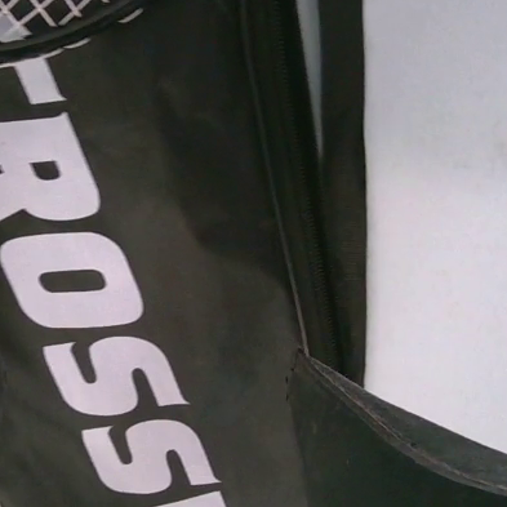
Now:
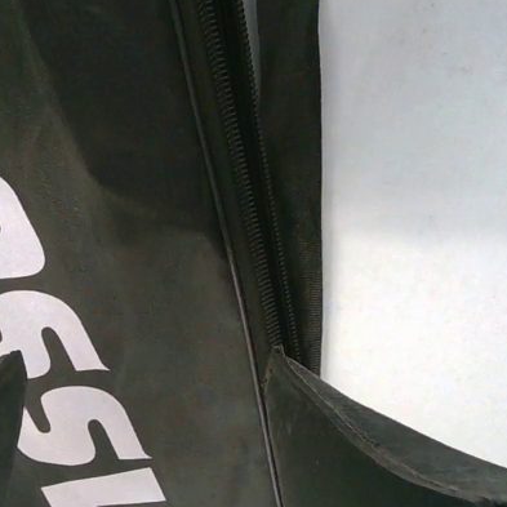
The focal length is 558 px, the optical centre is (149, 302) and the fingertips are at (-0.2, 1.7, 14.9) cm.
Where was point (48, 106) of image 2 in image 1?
[164, 186]
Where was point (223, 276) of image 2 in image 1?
[291, 318]
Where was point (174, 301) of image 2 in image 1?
[250, 340]
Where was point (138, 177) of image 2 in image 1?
[228, 241]
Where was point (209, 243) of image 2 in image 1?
[281, 291]
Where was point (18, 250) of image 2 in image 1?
[120, 302]
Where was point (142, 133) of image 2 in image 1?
[234, 208]
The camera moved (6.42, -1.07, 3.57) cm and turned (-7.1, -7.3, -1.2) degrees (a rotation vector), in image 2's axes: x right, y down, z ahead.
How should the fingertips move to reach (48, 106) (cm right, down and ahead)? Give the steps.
Same point in image 1: (164, 186)
Lens distortion: small
Corrected for the turn = (164, 186) rotated by (7.1, 7.3, 1.2) degrees = (241, 111)
Disparity in x = 241 - 48 = 193 px
Pixels from centre = 241 - 149 = 92 px
Depth = (focal length · move right - pixels from centre · move ahead) / disparity = (558 · 6.42 - 92 · 3.57) / 193 = (3582.36 - 328.44) / 193 = 3253.92 / 193 = 16.9 cm
Right of the camera = (x - centre x) · depth / focal length = (48 - 149) · 16.9 / 558 = -3.1 cm
Down from the camera = (y - centre y) · depth / focal length = (106 - 302) · 16.9 / 558 = -5.9 cm
Offset = (right, down, depth) - fingertips = (-3.1, -5.9, 16.9) - (-0.2, 1.7, 14.9) = (-2.9, -7.6, 2.0) cm
Is that point where the fingertips would close? no
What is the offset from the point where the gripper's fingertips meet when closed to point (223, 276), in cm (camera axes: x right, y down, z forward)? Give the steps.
Same point in image 1: (291, 318)
Lens distortion: small
Corrected for the turn = (291, 318) rotated by (7.1, 7.3, 1.2) degrees = (371, 252)
Disparity in x = 371 - 223 = 148 px
Pixels from centre = 371 - 149 = 222 px
Depth = (focal length · move right - pixels from centre · move ahead) / disparity = (558 · 6.42 - 222 · 3.57) / 148 = (3582.36 - 792.54) / 148 = 2789.82 / 148 = 18.9 cm
Right of the camera = (x - centre x) · depth / focal length = (223 - 149) · 18.9 / 558 = 2.5 cm
Down from the camera = (y - centre y) · depth / focal length = (276 - 302) · 18.9 / 558 = -0.9 cm
Offset = (right, down, depth) - fingertips = (2.5, -0.9, 18.9) - (-0.2, 1.7, 14.9) = (2.7, -2.6, 4.0) cm
Is that point where the fingertips would close? no
